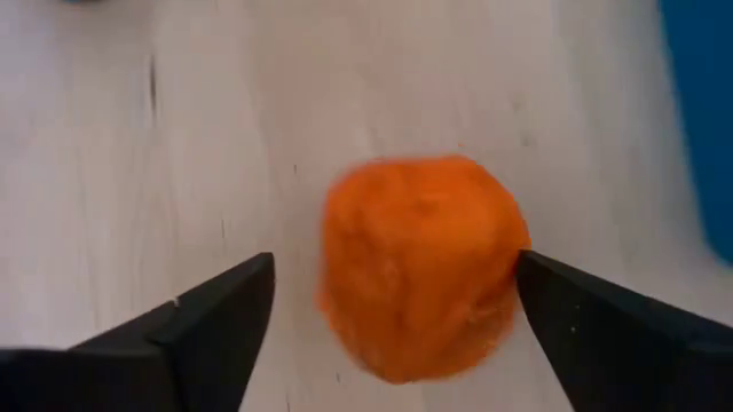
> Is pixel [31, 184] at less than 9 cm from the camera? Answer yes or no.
No.
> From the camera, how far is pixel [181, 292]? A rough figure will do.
17 cm.
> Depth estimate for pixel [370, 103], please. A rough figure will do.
17 cm.
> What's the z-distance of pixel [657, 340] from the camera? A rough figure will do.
6 cm.
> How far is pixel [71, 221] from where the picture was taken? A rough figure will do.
18 cm.
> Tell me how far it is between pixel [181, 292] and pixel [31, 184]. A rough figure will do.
10 cm.
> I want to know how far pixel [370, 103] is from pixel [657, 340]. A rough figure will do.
14 cm.
